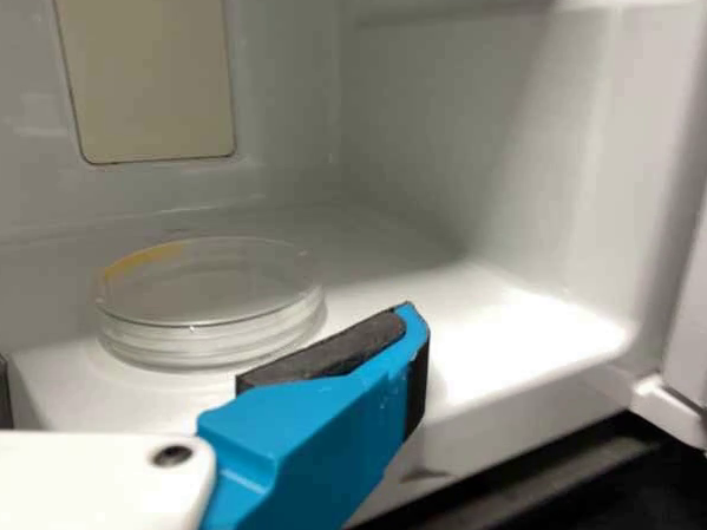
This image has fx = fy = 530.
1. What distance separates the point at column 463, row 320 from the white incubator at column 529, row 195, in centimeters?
7.0 cm
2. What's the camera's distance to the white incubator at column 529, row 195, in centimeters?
25.4 cm
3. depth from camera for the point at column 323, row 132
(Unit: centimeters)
41.0 cm
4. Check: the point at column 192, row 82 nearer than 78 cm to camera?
Yes
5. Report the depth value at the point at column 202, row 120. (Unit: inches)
14.6 in
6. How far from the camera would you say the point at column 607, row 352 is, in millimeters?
216 mm
